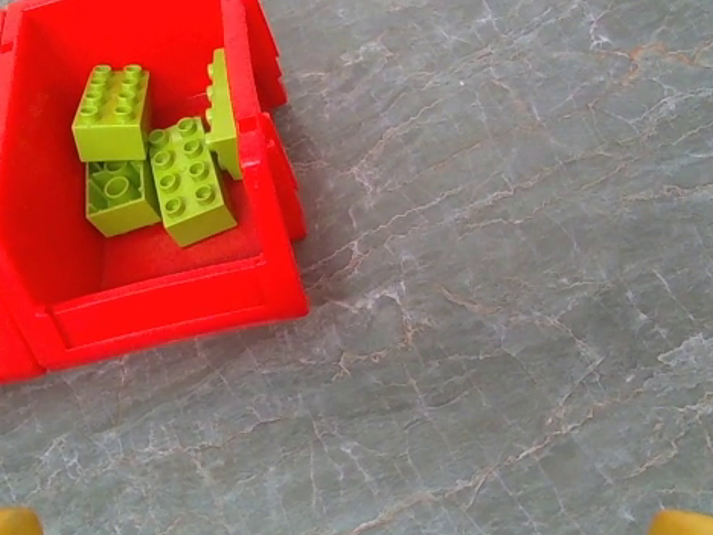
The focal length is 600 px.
(1) Would cropping away the right half of the photo leave the lime green brick at (195, 214) in it?
Solution: yes
(2) If a marble started at the lime green brick at (195, 214) and rolled straight toward the left edge of the photo, would it cross the photo's centre line?
Solution: no
